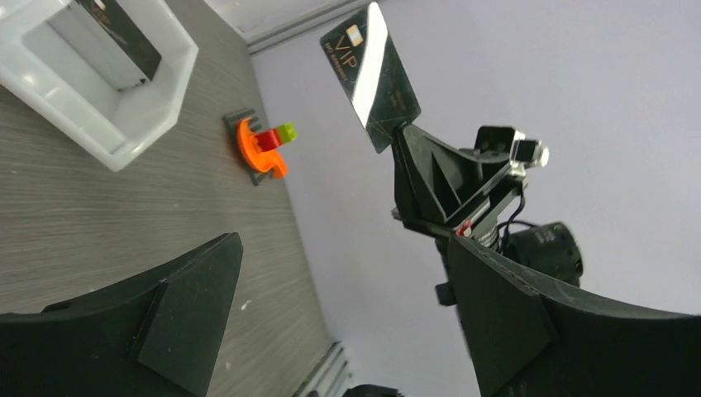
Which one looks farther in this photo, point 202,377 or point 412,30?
point 412,30

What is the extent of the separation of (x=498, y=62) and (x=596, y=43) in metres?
0.186

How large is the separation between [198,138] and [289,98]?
36.6 centimetres

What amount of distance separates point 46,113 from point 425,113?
643 millimetres

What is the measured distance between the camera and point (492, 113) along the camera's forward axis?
28.88 inches

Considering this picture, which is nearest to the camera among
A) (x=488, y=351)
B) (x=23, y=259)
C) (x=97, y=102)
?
(x=488, y=351)

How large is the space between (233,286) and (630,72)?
84.6cm

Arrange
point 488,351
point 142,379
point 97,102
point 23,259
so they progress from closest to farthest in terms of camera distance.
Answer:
point 142,379
point 488,351
point 23,259
point 97,102

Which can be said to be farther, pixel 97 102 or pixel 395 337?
pixel 395 337

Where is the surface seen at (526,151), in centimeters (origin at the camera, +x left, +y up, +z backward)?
(-17.2, 4.6, -34.6)

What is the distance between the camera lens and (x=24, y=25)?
23.5 cm

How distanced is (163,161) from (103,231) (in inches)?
5.07

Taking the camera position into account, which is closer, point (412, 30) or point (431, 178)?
point (431, 178)

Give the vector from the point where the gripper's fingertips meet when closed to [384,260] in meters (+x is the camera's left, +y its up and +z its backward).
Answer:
(-0.076, -0.111, -0.614)

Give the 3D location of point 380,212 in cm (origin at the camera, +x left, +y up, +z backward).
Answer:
(-6.5, -2.7, -77.1)

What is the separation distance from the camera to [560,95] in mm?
707

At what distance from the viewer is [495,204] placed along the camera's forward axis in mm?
297

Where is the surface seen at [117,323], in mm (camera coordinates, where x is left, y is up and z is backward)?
(47, -25, -71)

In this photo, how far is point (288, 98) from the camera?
0.830 meters

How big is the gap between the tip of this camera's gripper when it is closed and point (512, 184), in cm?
21.8

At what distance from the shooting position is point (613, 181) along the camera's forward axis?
2.223ft

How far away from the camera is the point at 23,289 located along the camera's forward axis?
0.774 feet

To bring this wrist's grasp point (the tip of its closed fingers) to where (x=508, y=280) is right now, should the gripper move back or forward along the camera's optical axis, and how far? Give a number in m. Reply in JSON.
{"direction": "back", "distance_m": 0.054}

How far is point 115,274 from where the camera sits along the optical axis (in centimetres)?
30.6

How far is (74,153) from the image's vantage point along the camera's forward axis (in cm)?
30.5

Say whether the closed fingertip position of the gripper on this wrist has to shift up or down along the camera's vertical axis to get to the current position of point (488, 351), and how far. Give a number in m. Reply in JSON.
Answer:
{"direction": "down", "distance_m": 0.029}

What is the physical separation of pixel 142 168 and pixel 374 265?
50.7 centimetres
